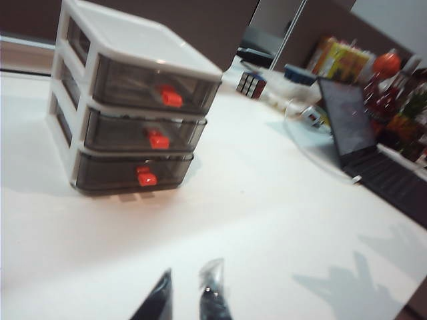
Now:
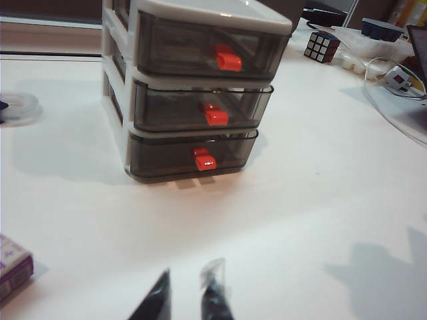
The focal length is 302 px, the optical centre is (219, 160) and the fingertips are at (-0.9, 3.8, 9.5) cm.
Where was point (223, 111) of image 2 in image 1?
[164, 137]
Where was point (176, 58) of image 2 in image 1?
[126, 92]
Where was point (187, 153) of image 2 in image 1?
[131, 170]
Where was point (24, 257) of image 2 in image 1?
out of view
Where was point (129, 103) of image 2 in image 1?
[80, 125]
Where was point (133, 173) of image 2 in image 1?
[78, 187]
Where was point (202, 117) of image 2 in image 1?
[146, 141]
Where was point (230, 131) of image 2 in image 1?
[170, 153]
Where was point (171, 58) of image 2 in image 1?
[123, 92]
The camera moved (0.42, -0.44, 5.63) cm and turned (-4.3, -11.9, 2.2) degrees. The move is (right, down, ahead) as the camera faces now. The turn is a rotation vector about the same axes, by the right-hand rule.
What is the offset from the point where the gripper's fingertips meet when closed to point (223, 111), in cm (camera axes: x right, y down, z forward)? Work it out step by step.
Match in image 1: (164, 137)
Lens distortion: small
With the camera's turn undone = (164, 137) rotated by (4.3, 11.9, -2.2) degrees = (226, 115)
Shift in y = 115 - 111 = 4 px, too small to triangulate
Estimated depth: about 27.0 cm
Right of the camera = (x - centre x) * depth / focal length = (223 - 219) * 27.0 / 302 = 0.4 cm
Down from the camera = (y - centre y) * depth / focal length = (111 - 160) * 27.0 / 302 = -4.4 cm
From the fingertips = (right, down, depth) - fingertips = (0.4, -4.4, 27.0) - (-0.9, 3.8, 9.5) = (1.3, -8.2, 17.5) cm
Would closing now pinch that exact spot? no
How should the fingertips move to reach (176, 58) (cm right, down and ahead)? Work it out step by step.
Match in image 1: (126, 92)
Lens distortion: small
With the camera's turn undone = (126, 92) rotated by (4.3, 11.9, -2.2) degrees = (187, 73)
Shift in y = 73 - 58 = 15 px
Pixels from centre = 73 - 160 = -87 px
Depth = (focal length * move down - pixels from centre * move ahead) / shift = (302 * (-0.44) - (-87) * 5.63) / 15 = (-132.88 - (-489.81)) / 15 = 356.93 / 15 = 23.8 cm
Right of the camera = (x - centre x) * depth / focal length = (176 - 219) * 23.8 / 302 = -3.4 cm
Down from the camera = (y - centre y) * depth / focal length = (58 - 160) * 23.8 / 302 = -8.0 cm
From the fingertips = (right, down, depth) - fingertips = (-3.4, -8.0, 23.8) - (-0.9, 3.8, 9.5) = (-2.5, -11.8, 14.3) cm
Would closing now pinch that exact spot? no
